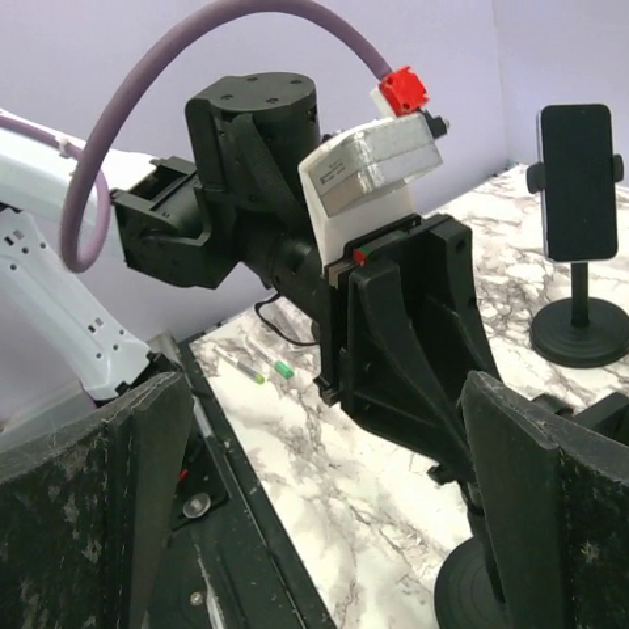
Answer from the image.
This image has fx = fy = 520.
Q1. If your eyes travel up the frame, which of the marble or the dark phone is the final one they meet?
A1. The dark phone.

Q2. Measuring x from the photo's centre, increasing to the left, is the dark phone's horizontal error negative or positive?
A2. Negative.

Q3. A graduated filter darkens the photo progressively toward its bottom edge. Which of the dark phone or the marble gets darkened more?
A3. The marble.

Q4. If the left and right halves of the photo were swapped, would the dark phone end up in the left half?
A4. Yes.

Q5. Should a centred tool travel towards or away from the left side of the frame to grab the black phone stand seen at (579, 330)?
A5. Away from.

